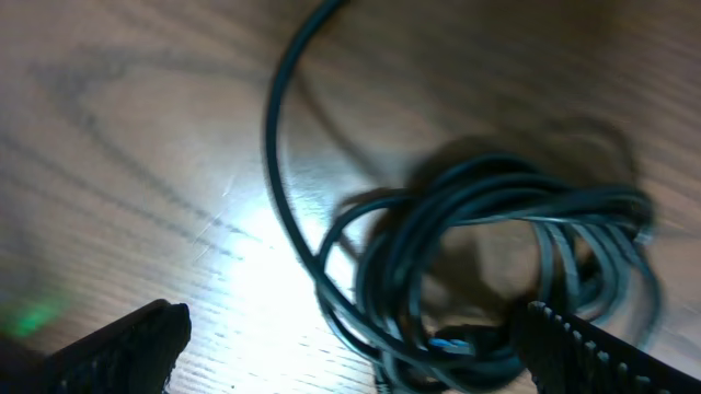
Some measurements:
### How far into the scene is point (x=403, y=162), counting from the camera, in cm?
It's 15.9 centimetres away.

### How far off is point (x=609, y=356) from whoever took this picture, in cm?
6.8 centimetres, roughly.

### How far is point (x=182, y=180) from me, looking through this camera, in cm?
I'd estimate 16.4 centimetres.

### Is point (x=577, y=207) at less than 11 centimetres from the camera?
No

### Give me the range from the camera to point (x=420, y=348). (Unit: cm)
Looks like 15.9 centimetres.

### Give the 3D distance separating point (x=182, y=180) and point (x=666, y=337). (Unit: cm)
About 25.5 centimetres.

